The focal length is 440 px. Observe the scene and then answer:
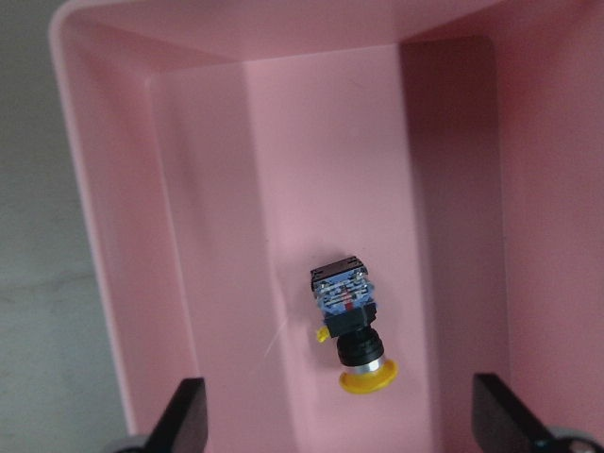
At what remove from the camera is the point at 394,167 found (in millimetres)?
285

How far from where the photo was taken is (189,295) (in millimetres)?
285

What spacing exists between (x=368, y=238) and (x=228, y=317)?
0.106 meters

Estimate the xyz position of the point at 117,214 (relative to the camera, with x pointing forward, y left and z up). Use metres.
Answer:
(0.205, 0.087, 0.006)

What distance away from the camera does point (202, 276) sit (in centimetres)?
28.4

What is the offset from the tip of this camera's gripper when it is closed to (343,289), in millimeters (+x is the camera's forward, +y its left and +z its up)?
(103, -12, 21)

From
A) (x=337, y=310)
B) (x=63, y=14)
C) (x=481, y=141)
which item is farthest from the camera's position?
(x=481, y=141)

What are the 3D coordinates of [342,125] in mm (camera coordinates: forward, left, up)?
(278, -25, 65)

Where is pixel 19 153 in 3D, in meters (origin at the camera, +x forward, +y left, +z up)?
(0.265, 0.173, 0.045)

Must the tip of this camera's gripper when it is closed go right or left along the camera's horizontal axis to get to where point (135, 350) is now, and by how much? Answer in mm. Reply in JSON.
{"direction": "left", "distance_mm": 91}

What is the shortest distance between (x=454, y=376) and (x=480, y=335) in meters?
0.035

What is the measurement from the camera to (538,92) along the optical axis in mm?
249

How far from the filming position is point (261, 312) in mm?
292

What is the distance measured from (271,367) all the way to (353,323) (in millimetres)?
72

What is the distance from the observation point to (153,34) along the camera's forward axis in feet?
0.682

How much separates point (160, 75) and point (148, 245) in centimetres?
10.4

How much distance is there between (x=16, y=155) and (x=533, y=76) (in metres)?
0.311

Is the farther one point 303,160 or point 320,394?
point 320,394

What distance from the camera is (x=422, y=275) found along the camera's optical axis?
0.299 meters

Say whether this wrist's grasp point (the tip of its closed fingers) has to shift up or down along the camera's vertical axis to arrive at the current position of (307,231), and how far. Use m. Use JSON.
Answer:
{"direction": "up", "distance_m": 0.055}

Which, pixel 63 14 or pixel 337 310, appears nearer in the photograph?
pixel 63 14

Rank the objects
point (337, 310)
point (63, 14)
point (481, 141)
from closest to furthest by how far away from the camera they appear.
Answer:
point (63, 14), point (337, 310), point (481, 141)

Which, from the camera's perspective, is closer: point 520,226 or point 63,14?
point 63,14

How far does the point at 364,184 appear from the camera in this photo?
0.285 metres

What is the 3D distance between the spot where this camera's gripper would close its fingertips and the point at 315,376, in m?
0.149

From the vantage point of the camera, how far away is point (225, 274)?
0.285m

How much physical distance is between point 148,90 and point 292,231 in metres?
0.123
